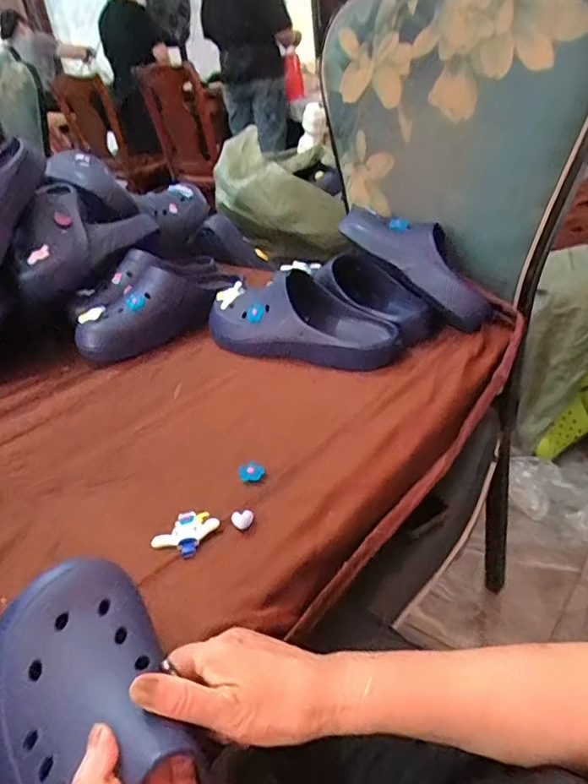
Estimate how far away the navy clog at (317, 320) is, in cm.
75.4
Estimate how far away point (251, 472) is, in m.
0.545
